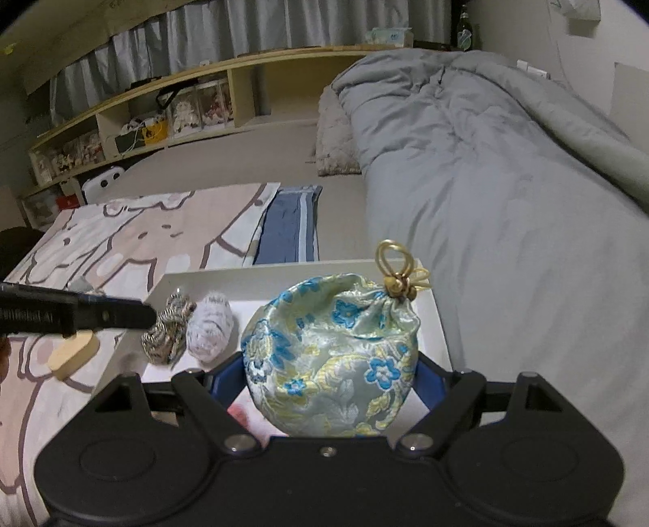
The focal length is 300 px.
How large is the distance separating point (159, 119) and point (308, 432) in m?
1.45

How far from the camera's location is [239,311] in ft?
1.12

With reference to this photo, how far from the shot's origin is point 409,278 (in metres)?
0.14

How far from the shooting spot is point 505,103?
46.2 cm

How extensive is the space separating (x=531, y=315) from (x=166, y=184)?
0.88 metres

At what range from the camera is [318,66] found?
3.434 ft

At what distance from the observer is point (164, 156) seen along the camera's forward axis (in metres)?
0.95

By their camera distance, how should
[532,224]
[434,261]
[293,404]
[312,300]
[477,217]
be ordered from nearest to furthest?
[293,404] < [312,300] < [532,224] < [477,217] < [434,261]

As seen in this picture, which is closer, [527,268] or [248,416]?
[527,268]

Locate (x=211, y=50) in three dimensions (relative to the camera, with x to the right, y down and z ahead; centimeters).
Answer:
(-56.2, -108.9, 102.8)

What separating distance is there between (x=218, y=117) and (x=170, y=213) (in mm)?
730

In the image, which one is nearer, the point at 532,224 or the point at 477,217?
the point at 532,224

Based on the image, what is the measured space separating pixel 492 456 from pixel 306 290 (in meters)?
0.10

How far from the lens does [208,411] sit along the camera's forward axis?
65 millimetres

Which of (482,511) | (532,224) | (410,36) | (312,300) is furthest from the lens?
(410,36)

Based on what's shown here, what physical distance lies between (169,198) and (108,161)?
893 mm

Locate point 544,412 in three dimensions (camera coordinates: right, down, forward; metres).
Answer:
(0.053, 0.033, 0.056)

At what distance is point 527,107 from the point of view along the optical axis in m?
0.42

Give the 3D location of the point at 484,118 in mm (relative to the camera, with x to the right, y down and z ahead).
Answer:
(277, -292, 433)

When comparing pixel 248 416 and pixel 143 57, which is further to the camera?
pixel 143 57

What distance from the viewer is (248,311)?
0.34m

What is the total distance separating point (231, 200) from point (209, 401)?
21.95 inches

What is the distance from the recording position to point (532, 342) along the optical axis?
0.16 m
